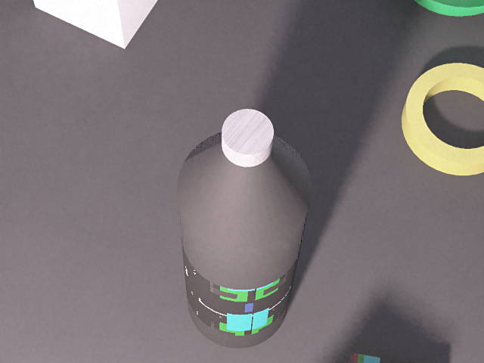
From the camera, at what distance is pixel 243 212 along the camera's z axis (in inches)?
23.48

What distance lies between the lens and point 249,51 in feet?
3.121

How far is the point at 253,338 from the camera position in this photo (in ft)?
2.641

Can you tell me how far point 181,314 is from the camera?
0.838 metres

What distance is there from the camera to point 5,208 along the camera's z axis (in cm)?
87.6

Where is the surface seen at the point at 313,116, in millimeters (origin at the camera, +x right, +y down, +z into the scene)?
(68, -61, 922)

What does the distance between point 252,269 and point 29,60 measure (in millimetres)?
402

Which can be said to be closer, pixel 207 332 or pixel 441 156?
pixel 207 332

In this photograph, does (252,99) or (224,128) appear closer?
(224,128)

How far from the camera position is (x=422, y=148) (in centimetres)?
89.0

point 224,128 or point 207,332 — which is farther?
point 207,332

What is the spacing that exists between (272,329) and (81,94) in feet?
0.973

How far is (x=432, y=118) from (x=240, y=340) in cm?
29.1

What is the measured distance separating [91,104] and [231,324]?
27.9cm

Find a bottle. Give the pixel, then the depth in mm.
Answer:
(242,229), 604 mm

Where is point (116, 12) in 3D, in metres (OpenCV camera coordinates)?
(-0.116, -0.156, 0.896)

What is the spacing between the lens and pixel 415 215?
34.71 inches

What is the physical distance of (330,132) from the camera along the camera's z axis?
0.915 meters
